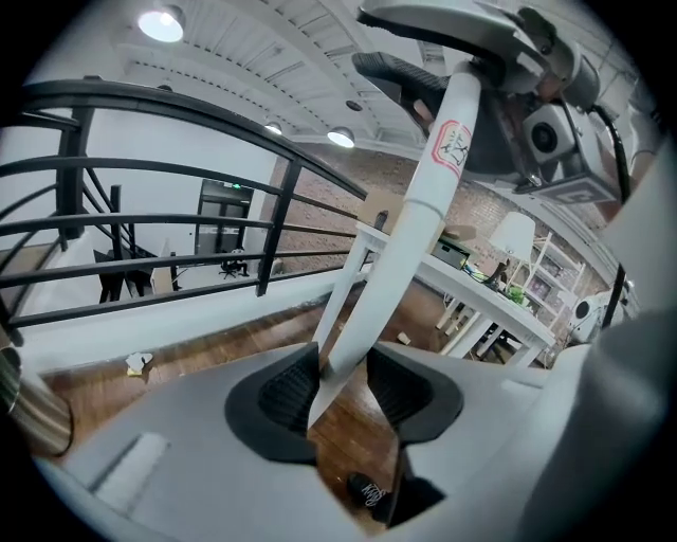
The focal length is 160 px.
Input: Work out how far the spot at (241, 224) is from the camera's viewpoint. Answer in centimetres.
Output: ~65.1 centimetres
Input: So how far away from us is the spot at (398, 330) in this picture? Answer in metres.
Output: ~1.391 metres
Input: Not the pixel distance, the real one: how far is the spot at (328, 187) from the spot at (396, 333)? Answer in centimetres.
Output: ~410.4 centimetres
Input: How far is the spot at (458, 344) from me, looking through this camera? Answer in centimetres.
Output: ~83.2 centimetres
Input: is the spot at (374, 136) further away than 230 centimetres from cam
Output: yes
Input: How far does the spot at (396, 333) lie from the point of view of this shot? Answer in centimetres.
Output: ~133.7 centimetres
